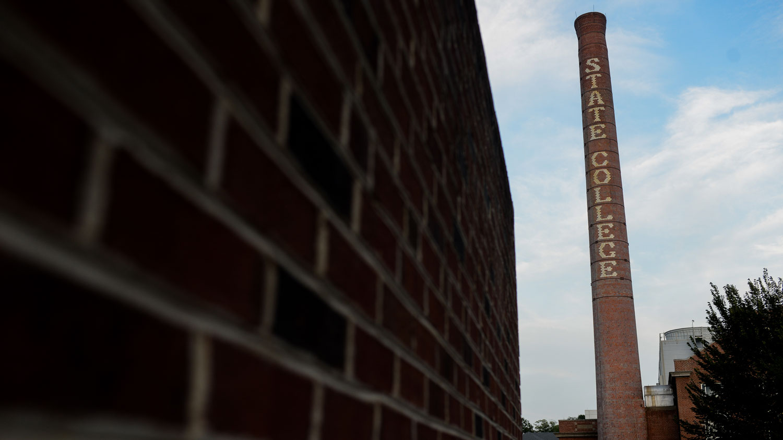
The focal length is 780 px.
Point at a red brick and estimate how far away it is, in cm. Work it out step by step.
Position in the image: (181, 242)
Endpoints: (112, 186), (259, 305)
Size in pixels = √((259 − 112)² + (305 − 186)²) = 189 px
Real size ≈ 13.0 cm
Depth = focal length × real size / size in pixels = 780 × 13.0 / 189 = 53.7 cm
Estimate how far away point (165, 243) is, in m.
0.521
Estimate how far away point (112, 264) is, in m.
0.479
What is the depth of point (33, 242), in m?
0.435
